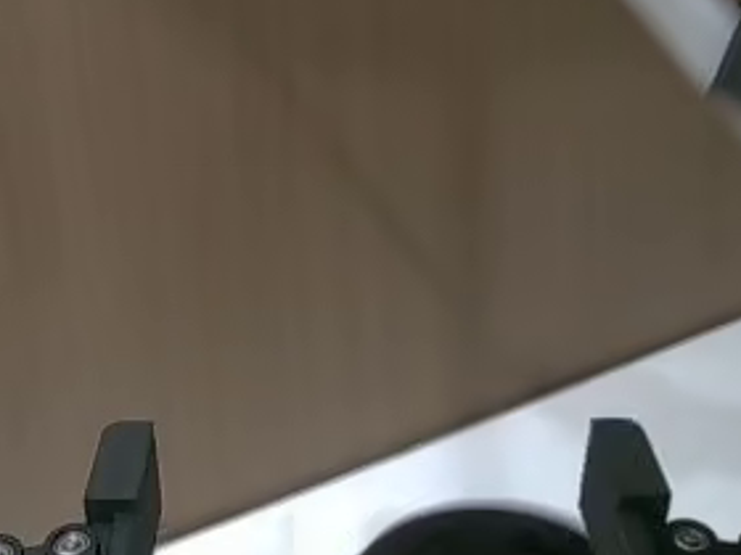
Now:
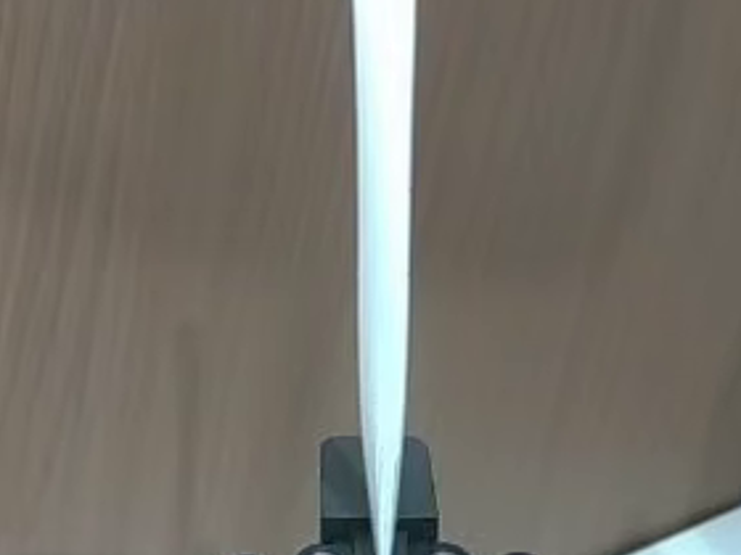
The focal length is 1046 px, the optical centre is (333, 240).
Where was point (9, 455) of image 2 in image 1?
[303, 103]
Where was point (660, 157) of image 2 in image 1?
out of view
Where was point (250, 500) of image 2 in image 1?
[507, 129]
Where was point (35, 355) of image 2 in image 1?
[303, 22]
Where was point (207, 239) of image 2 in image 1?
out of view
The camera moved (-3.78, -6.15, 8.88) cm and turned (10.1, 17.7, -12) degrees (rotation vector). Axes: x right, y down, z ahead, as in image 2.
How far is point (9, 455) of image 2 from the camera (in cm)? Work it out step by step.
In image 1: (303, 103)
Lens distortion: small
With the camera's turn undone = (303, 103) rotated by (-10.1, -17.7, 12) degrees = (-19, 247)
Disparity in y = 247 - 455 = -208 px
Pixels from centre = 247 - 240 = 7 px
Depth = (focal length · move down - pixels from centre · move ahead) / disparity = (1046 · (-6.15) - 7 · 8.88) / (-208) = (-6432.9 - 62.16) / (-208) = -6495.06 / (-208) = 31.2 cm
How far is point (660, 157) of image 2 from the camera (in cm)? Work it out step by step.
In image 1: out of view, so can't triangulate
Depth ≈ 49.6 cm
